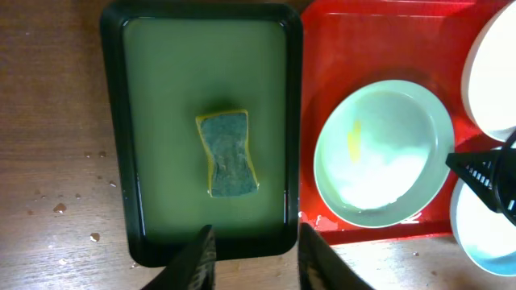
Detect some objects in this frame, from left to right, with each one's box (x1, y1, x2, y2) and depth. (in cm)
black baking tray: [100, 1, 302, 267], 24.1 cm
green sponge: [196, 110, 259, 197], 28.0 cm
red tray: [300, 0, 510, 244], 30.5 cm
white bowl: [314, 81, 454, 228], 33.7 cm
white bowl: [450, 180, 516, 276], 37.4 cm
white bowl: [461, 2, 516, 141], 33.2 cm

